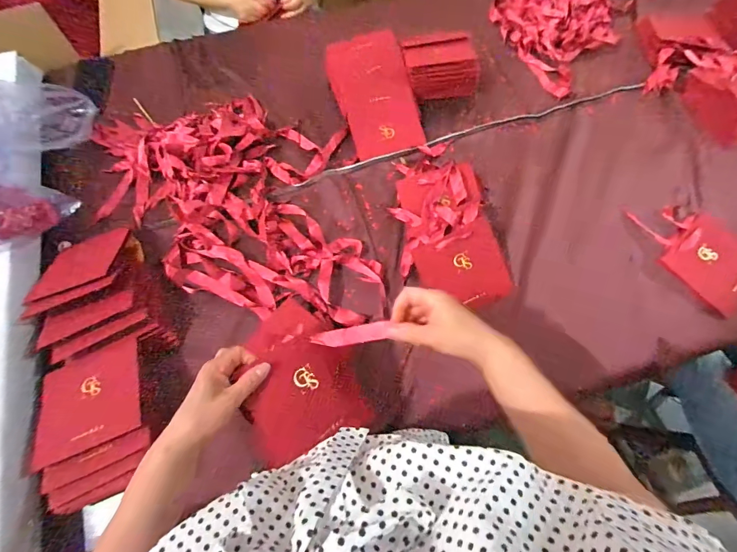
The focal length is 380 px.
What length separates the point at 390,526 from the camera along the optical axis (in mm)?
220

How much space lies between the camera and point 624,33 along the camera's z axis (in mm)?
867

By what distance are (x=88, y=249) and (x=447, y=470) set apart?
766mm

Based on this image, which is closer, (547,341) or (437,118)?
(547,341)

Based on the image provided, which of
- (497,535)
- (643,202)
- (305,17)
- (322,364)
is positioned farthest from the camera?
(305,17)

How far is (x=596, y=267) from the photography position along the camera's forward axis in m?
0.66

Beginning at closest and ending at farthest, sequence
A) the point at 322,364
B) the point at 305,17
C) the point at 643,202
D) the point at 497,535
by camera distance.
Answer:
the point at 497,535 → the point at 322,364 → the point at 643,202 → the point at 305,17

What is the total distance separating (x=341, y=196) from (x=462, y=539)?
1.976 feet

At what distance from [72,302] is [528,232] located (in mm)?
752

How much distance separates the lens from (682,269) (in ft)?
2.10

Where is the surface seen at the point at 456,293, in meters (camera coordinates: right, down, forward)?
(0.146, 0.029, 0.626)

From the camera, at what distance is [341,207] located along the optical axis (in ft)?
2.35

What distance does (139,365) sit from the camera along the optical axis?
0.56 meters

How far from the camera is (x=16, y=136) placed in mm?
728

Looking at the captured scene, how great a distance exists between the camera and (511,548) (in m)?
0.21

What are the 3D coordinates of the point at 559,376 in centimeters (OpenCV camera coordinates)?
(30.7, 16.1, 60.8)

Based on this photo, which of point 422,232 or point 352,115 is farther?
point 352,115

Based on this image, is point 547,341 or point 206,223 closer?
point 547,341

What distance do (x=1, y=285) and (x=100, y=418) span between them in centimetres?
30.3

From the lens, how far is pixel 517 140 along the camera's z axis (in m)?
0.78

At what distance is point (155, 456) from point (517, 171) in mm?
732

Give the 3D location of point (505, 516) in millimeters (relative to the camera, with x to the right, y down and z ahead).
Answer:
(83, 145, 228)

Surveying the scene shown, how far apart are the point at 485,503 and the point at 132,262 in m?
0.67
